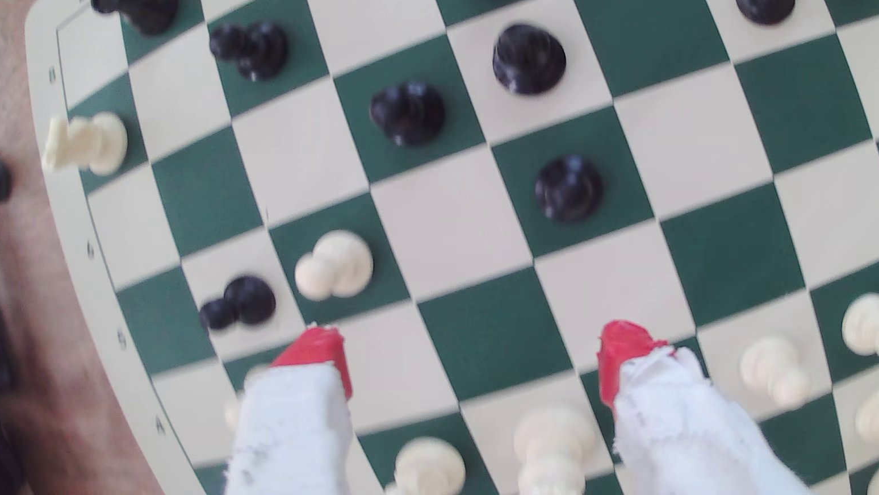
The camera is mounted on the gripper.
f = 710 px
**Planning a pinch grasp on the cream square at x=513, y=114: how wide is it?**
1.5 inches

